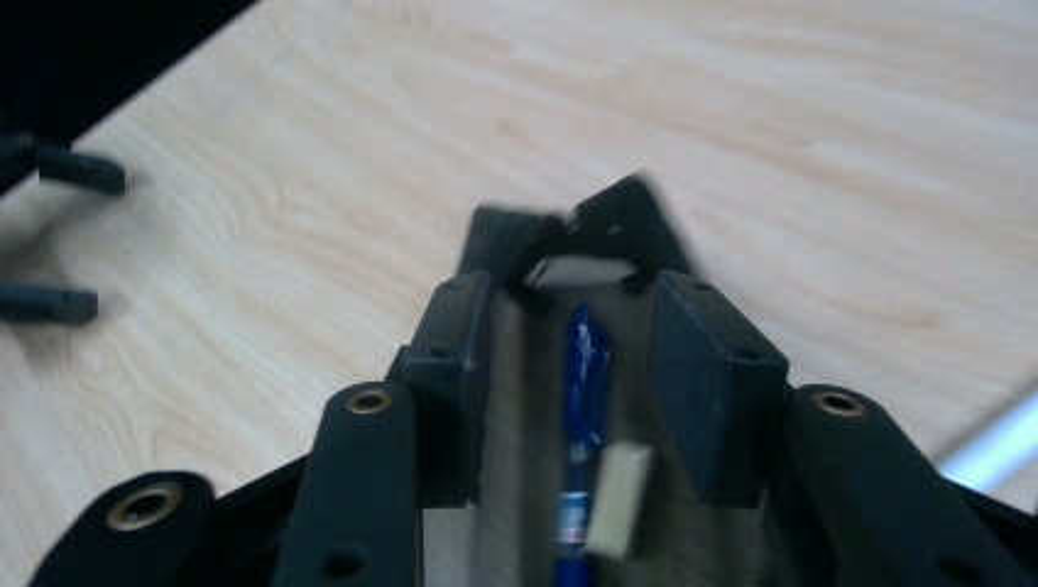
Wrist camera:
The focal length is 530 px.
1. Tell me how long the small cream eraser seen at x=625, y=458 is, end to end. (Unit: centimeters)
Roughly 3.8 cm.
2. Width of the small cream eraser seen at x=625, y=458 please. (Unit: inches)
0.6 in or so.
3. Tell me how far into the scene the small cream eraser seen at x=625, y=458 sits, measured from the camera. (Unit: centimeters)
Its depth is about 18.8 cm.
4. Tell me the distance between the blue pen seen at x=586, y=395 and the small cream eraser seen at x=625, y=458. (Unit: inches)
About 1.1 in apart.
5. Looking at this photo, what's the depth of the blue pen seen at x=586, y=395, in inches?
Roughly 7.9 in.
